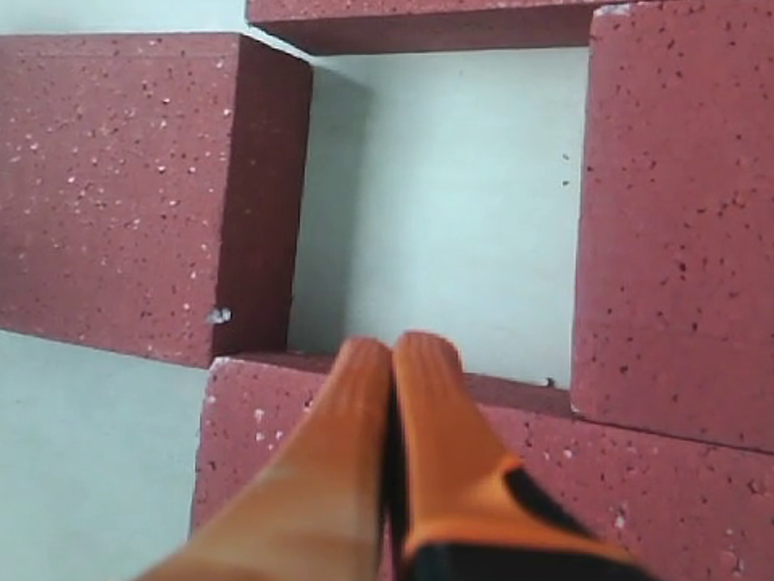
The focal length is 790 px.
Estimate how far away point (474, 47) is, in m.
0.292
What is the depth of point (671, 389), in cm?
21.4
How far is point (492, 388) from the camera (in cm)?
25.8
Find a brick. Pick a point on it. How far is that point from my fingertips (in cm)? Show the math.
Where the fingertips would meet: at (395, 397), depth ~ 12.0 cm
Brick: at (95, 189), depth ~ 30.8 cm
Ahead = object depth - fingertip depth = 30.8 - 12.0 = 18.8 cm
Right of the fingertips ~ -11.6 cm
Down from the fingertips ~ -3.1 cm
Straight-line distance = sqrt(ahead**2 + right**2 + down**2) = sqrt(18.8**2 + (-11.6)**2 + (-3.1)**2) = 22.3 cm
